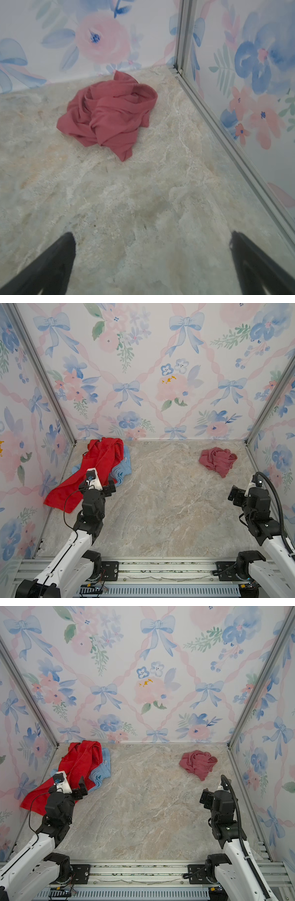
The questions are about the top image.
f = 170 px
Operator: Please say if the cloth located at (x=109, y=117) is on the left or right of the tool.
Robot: Left.
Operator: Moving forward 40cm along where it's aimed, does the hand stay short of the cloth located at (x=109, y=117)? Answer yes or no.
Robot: No.
